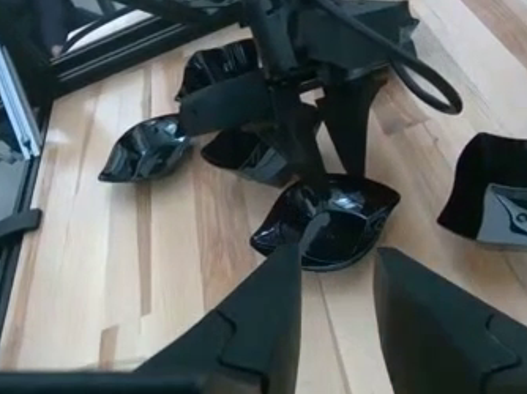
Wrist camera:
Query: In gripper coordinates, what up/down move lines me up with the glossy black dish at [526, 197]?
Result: 8.0 cm down
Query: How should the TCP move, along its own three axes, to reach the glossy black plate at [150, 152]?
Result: 14.3 cm to the left, 9.2 cm down, 37.2 cm forward
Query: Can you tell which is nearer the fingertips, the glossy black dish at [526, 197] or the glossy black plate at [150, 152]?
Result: the glossy black dish
